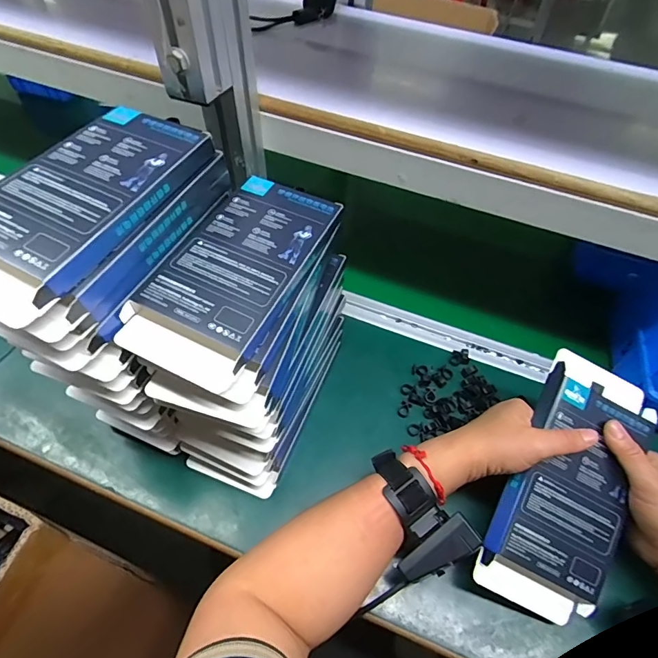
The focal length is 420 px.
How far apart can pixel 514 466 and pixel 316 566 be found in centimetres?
18.0

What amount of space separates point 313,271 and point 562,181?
0.233m

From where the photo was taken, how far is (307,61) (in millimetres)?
557

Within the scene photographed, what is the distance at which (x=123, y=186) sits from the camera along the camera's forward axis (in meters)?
0.300

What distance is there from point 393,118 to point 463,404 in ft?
1.219

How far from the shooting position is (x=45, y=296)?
25.9 centimetres

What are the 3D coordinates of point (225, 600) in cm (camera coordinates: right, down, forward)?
(-7.6, 19.9, 30.4)

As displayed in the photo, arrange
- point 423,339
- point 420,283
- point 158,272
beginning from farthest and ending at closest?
point 420,283 → point 423,339 → point 158,272

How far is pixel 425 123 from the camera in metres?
0.511

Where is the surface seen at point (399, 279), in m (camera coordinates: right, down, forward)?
(0.143, -0.101, 0.853)

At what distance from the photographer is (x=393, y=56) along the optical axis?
1.735 ft

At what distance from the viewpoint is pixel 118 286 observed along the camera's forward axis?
0.998 feet

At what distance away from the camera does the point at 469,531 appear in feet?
1.110

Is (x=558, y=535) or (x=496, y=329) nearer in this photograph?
(x=558, y=535)

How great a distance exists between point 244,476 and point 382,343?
23.0cm

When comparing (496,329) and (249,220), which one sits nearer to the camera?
(249,220)

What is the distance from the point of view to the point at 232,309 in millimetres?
310

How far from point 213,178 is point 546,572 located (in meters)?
0.436

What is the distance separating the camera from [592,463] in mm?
358

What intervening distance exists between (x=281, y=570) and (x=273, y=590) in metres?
0.014

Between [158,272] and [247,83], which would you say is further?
[247,83]

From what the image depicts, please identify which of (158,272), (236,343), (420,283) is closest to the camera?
(236,343)

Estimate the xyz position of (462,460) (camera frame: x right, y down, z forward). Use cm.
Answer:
(11.4, 11.3, 35.2)
